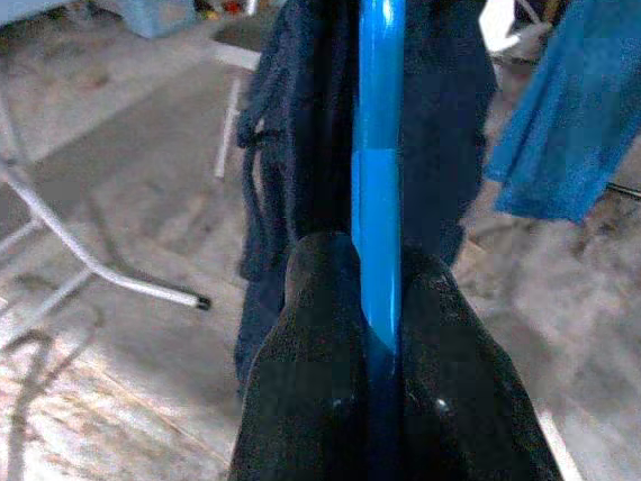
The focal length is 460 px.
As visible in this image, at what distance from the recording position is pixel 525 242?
1.161 meters

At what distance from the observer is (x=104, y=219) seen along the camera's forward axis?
3.950ft

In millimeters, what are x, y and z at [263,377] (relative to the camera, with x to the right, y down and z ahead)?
(-8, 18, 61)

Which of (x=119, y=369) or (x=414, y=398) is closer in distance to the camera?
(x=414, y=398)

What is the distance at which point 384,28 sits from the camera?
0.239 ft

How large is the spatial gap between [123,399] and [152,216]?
49.7 cm

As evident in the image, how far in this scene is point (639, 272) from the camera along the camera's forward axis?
108.3 cm

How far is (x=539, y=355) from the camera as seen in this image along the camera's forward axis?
93.8 centimetres

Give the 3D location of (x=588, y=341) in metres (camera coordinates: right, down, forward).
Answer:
(0.579, 0.218, 0.961)

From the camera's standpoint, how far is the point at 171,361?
3.042ft

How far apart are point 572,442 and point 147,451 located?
772mm

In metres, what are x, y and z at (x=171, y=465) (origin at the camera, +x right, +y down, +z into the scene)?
(-0.259, 0.392, 0.798)

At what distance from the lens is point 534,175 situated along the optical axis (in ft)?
2.990

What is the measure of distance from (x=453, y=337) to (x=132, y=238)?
119.7cm

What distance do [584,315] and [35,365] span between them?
1.176 meters

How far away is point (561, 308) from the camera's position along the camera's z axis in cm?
101.8

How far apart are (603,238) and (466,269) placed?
0.398 meters

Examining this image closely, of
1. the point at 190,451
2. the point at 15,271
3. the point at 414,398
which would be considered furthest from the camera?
the point at 15,271

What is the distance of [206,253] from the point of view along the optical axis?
43.88 inches

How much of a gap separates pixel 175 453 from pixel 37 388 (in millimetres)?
321

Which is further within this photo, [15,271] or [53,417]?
[15,271]

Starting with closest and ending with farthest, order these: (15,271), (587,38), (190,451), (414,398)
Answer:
1. (414,398)
2. (587,38)
3. (190,451)
4. (15,271)
